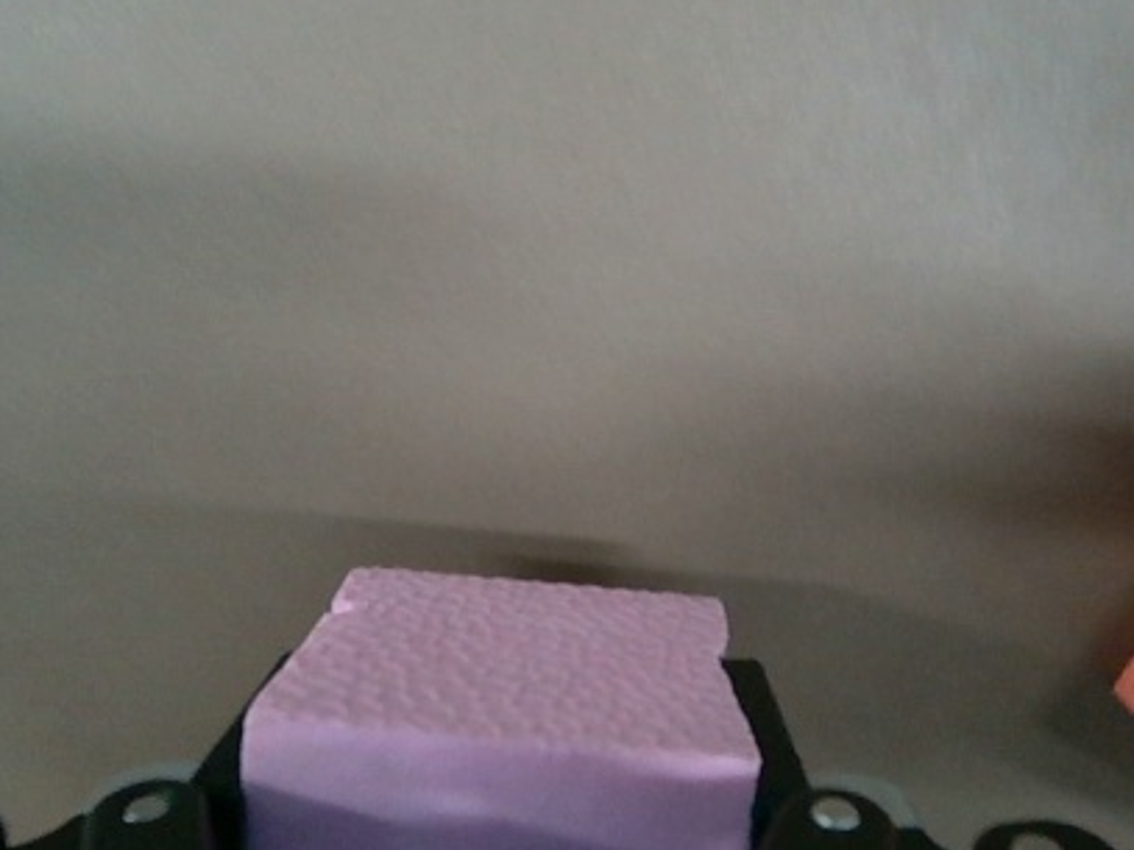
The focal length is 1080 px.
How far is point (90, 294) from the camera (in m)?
0.198
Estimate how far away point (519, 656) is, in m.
0.140
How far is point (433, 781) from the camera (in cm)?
11.7
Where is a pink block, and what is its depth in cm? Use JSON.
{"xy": [502, 770], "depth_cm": 11.7}
